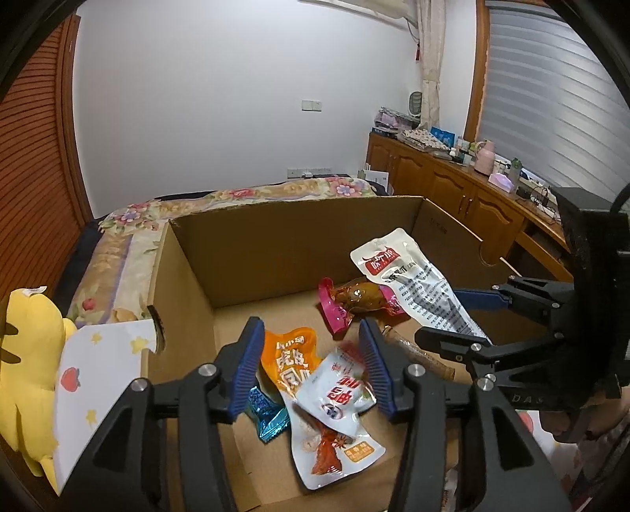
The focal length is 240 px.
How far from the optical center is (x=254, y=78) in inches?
53.48

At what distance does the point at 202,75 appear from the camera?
1196mm

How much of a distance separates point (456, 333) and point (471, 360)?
0.024 metres

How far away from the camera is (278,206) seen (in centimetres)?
22.7

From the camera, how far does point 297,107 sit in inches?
64.12

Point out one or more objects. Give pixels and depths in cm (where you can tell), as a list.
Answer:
- wooden cabinet (453, 185): 129.3 cm
- yellow plush toy (28, 355)
- open cardboard box (284, 256): 26.2 cm
- packet (414, 276): 18.4 cm
- flowered bedspread (130, 244): 71.9 cm
- brown snack (354, 299): 26.8 cm

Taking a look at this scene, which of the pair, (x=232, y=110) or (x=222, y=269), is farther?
(x=232, y=110)

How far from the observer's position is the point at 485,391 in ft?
0.171

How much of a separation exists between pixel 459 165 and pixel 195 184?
1991 millimetres

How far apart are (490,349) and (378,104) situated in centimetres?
229.6

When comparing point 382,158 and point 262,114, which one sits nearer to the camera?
point 262,114

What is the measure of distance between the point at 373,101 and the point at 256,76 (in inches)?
41.13

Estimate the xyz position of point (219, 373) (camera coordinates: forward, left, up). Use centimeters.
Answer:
(6.9, 3.1, -3.7)

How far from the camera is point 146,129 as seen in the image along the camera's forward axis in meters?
1.265

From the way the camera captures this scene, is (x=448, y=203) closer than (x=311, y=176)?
Yes

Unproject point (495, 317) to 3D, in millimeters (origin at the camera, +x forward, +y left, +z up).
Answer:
(203, -197, -61)

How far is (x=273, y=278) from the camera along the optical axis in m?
0.274

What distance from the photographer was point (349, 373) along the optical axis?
7.93 inches
